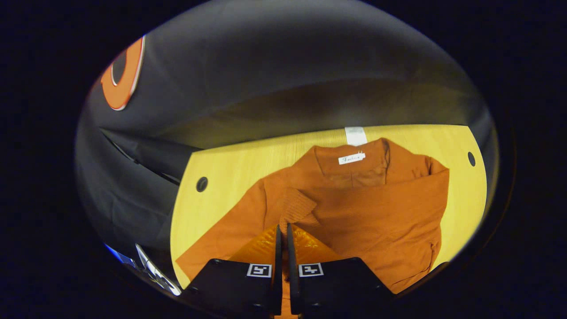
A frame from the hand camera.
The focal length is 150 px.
How much distance separates the camera from the table at x=230, y=168?

37.9 cm

Estimate the distance that separates the table at x=230, y=168 and the point at x=242, y=213.

15.5 cm

The point at x=242, y=213 further away than the point at x=274, y=163? Reply YES or NO.

NO

Could you tell me how far apart the point at x=371, y=94 and the point at x=192, y=128 really are?

38.8 cm

What's the distance between the point at x=359, y=173 and the point at x=293, y=101?

20.2 cm

Which would the camera see as farther away: the point at x=359, y=173 or the point at x=371, y=94?

The point at x=359, y=173

Next: the point at x=293, y=101 or the point at x=192, y=128, which is closer to the camera?

The point at x=293, y=101

is the camera less than 6 cm away from the point at x=384, y=84
Reply YES or NO.

NO

